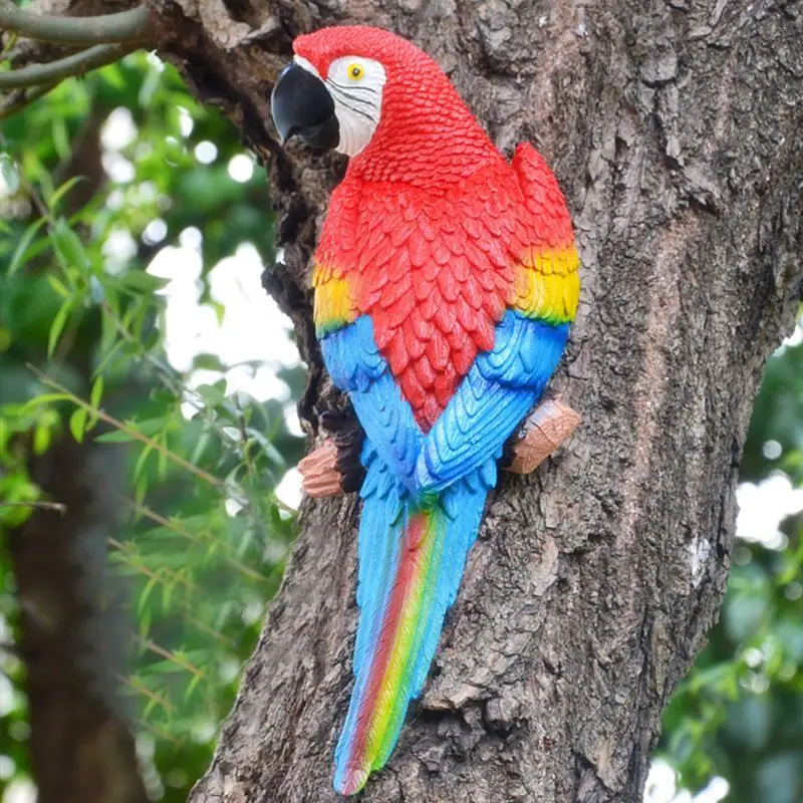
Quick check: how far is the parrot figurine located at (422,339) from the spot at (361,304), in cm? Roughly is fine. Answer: roughly 3 cm
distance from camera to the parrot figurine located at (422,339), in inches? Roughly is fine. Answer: roughly 27 in
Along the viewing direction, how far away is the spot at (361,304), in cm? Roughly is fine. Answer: roughly 70 cm
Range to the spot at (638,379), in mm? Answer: roughly 725 mm
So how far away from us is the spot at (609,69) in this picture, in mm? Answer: roughly 755 mm
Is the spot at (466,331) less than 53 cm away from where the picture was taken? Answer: no
